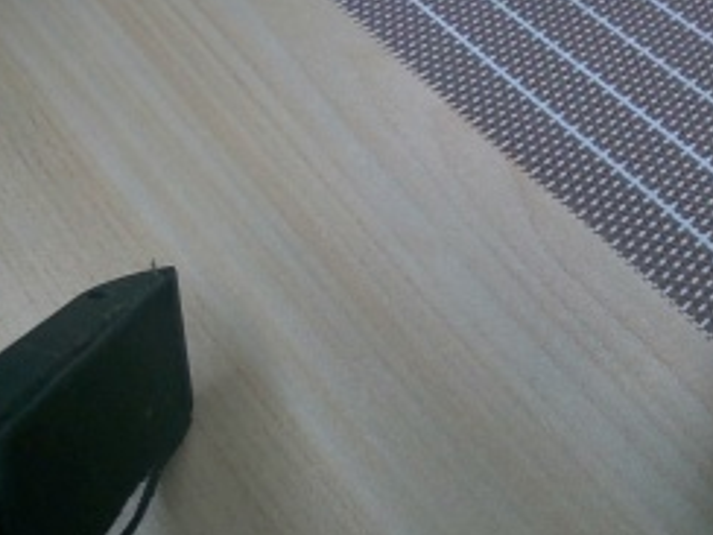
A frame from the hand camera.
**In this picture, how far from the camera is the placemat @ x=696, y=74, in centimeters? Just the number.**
11.6

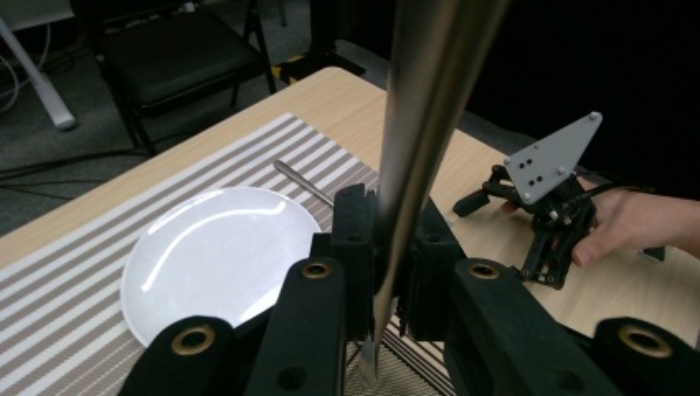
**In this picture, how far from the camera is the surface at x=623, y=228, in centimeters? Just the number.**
31.0

